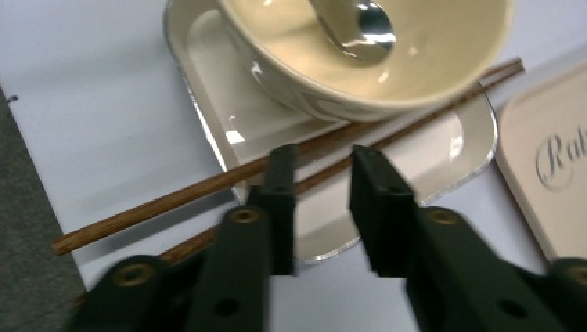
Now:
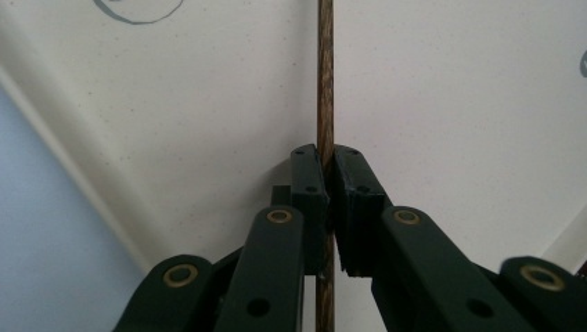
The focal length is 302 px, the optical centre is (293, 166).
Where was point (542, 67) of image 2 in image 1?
out of view
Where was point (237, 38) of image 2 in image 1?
out of view
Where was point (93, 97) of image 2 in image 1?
[545, 225]
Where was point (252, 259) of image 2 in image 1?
on the gripper
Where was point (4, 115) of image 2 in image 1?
[510, 232]
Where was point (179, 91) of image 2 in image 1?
[574, 223]
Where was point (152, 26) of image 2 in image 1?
[562, 191]
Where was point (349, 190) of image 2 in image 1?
on the gripper
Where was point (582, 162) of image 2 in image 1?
out of view
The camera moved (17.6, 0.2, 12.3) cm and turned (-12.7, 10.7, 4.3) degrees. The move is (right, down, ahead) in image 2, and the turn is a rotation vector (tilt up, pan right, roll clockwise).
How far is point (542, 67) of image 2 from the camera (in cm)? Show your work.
Match in image 1: out of view, so can't triangulate
Depth ≈ 16.9 cm
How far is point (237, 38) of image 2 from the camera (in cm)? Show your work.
Match in image 1: out of view, so can't triangulate
Depth ≈ 10.3 cm
